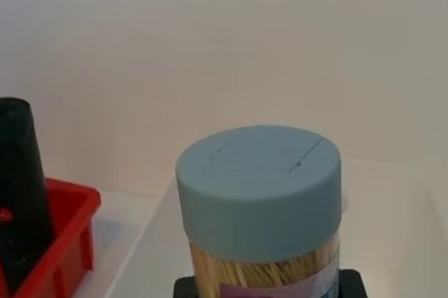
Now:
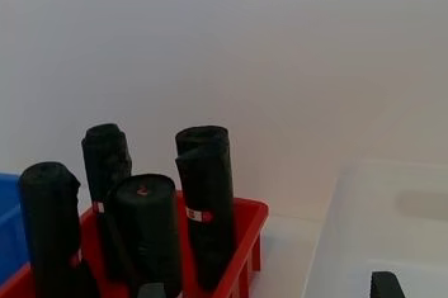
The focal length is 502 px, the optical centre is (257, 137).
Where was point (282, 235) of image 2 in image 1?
[130, 220]
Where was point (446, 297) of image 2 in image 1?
out of view
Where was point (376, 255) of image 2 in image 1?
hidden
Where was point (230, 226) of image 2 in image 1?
[45, 221]
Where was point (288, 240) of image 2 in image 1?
[137, 227]
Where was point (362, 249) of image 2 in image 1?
hidden
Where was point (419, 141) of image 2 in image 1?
[290, 118]
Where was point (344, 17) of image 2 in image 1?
out of view
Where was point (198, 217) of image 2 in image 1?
out of view
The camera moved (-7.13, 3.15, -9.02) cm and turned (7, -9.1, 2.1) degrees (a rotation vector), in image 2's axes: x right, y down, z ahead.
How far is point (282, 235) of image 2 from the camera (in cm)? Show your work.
Match in image 1: (130, 220)
Lens distortion: small
Without the rotation = (130, 220) rotated by (-7, 9.1, -2.1) degrees = (214, 285)
Disparity in x = 214 − 282 = -68 px
Pixels from centre = 214 − 257 = -43 px
Depth = (focal length × move right − pixels from centre × move ahead) / disparity = (502 × (-7.13) − (-43) × (-9.02)) / (-68) = (-3579.26 − 387.86) / (-68) = -3967.12 / (-68) = 58.3 cm
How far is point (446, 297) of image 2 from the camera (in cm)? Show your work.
Match in image 1: out of view, so can't triangulate
Estimated depth ≈ 46.9 cm
